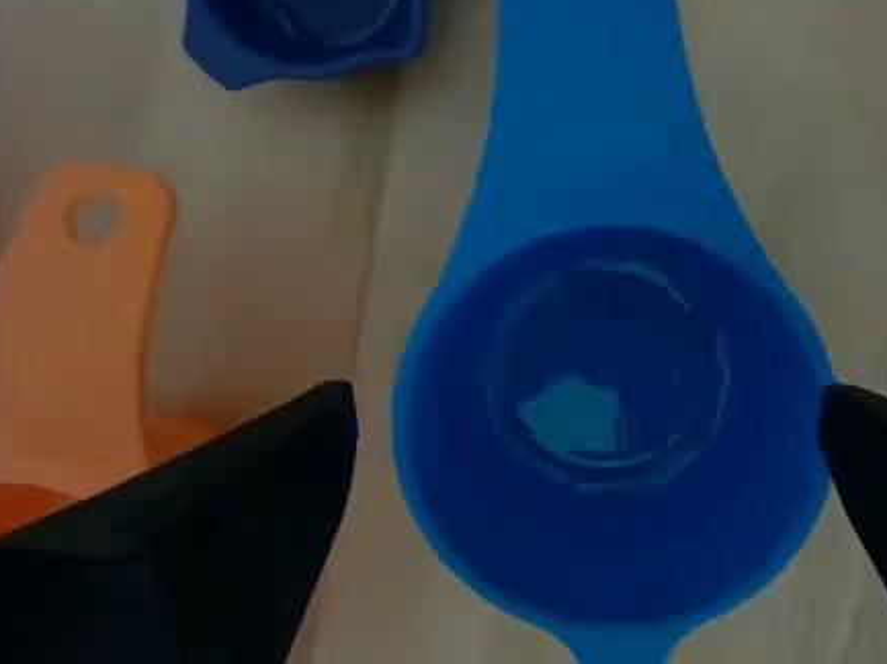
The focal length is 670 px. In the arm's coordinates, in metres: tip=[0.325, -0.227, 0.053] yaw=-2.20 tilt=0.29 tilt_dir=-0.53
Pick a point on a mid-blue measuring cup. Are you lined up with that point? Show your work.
Mid-blue measuring cup: at (615, 374)
Going straight down, the gripper lands at: (590, 366)
Offset right in the picture ≈ 0.006 m
Offset up in the picture ≈ -0.002 m
Picture right, in the arm's axes = (cos(yaw), sin(yaw)) = (cos(-2.20), sin(-2.20)) = (-0.589, -0.808)
Picture up, in the arm's axes = (-sin(yaw), cos(yaw)) = (0.808, -0.589)
Move = offset right × picture right + offset up × picture up = 0.006 × (-0.589, -0.808) + (-0.002) × (0.808, -0.589) = (-0.005, -0.004) m
Goal = tip + move = (0.325, -0.227) + (-0.005, -0.004) = (0.320, -0.231) m
Distance to move = √((-0.005)² + (-0.004)²) = 0.006 m
Lined up (within 0.02 m)? 0.006 < 0.02, so yes
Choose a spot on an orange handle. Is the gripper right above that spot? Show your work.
Orange handle: at (37, 419)
Going straight down, the gripper lands at: (590, 366)
Offset right in the picture ≈ -0.104 m
Offset up in the picture ≈ -0.004 m
Picture right, in the arm's axes = (cos(yaw), sin(yaw)) = (cos(-2.20), sin(-2.20)) = (-0.589, -0.808)
Picture up, in the arm's axes = (-sin(yaw), cos(yaw)) = (0.808, -0.589)
Move = offset right × picture right + offset up × picture up = -0.104 × (-0.589, -0.808) + (-0.004) × (0.808, -0.589) = (0.058, 0.086) m
Goal = tip + move = (0.325, -0.227) + (0.058, 0.086) = (0.383, -0.141) m
Distance to move = √(0.058² + 0.086²) = 0.104 m
Lined up (within 0.02 m)? 0.104 ≥ 0.02, so no
